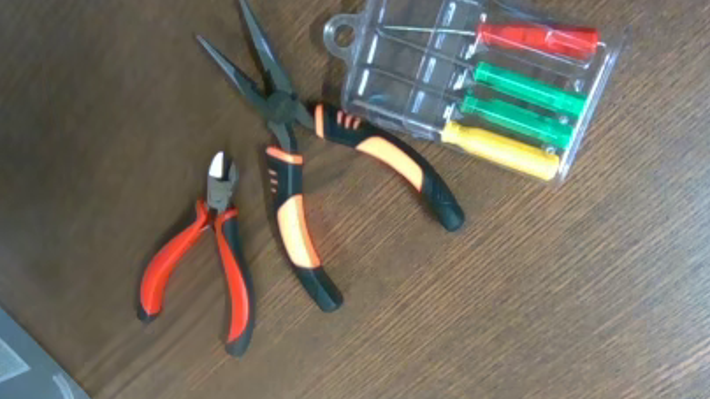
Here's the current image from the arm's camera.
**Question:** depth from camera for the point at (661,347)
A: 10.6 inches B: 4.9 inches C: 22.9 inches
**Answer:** A

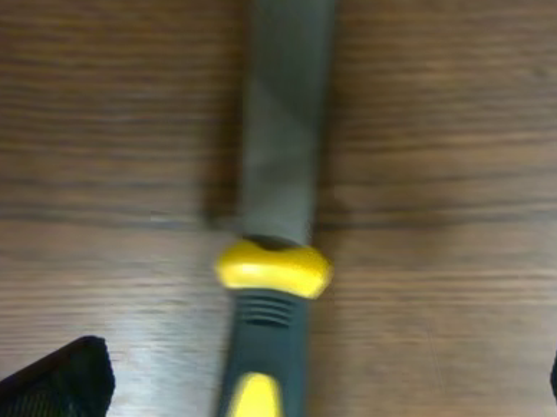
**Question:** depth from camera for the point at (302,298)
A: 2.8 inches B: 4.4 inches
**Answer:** B

